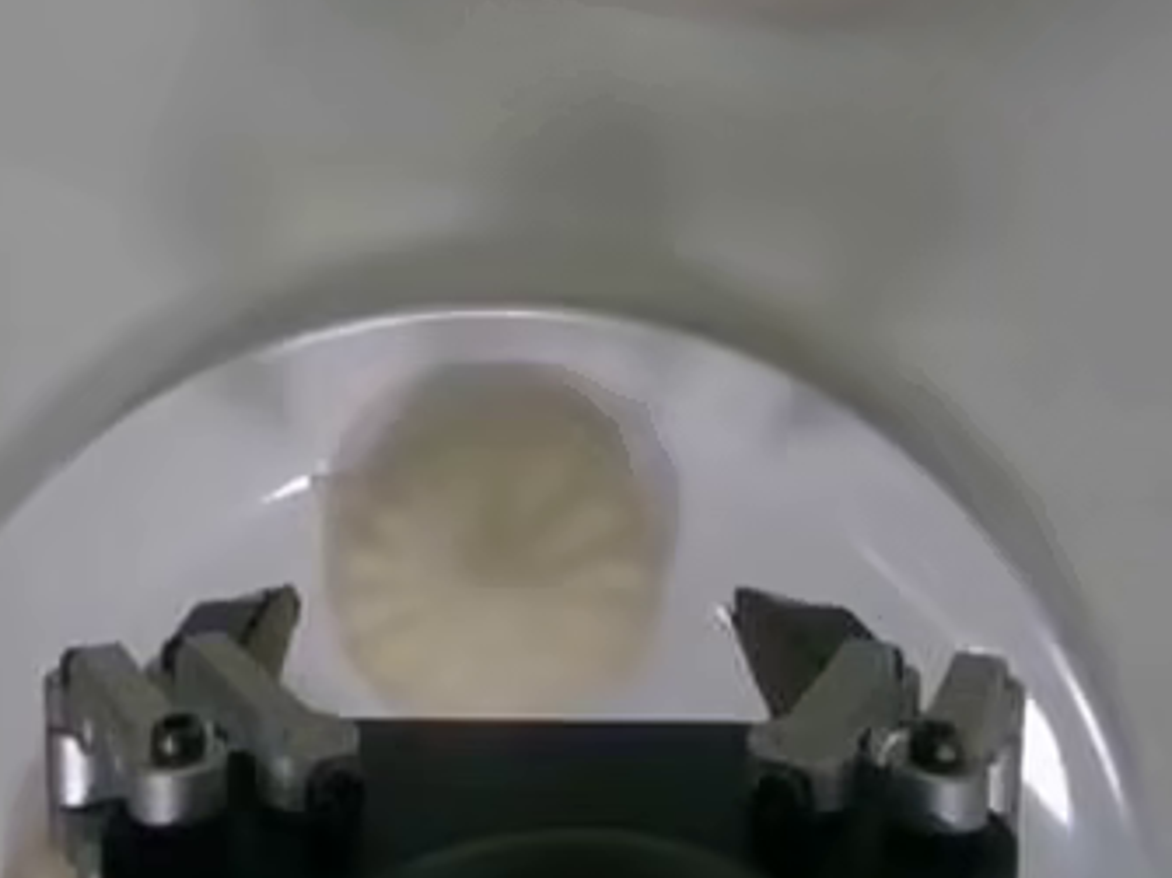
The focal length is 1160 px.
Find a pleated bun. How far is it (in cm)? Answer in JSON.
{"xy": [498, 515], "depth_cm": 29.2}
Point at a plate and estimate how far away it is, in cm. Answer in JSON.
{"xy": [1, 603], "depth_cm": 27.7}
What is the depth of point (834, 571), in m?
0.295
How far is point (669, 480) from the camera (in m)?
0.294
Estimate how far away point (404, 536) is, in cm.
29.2
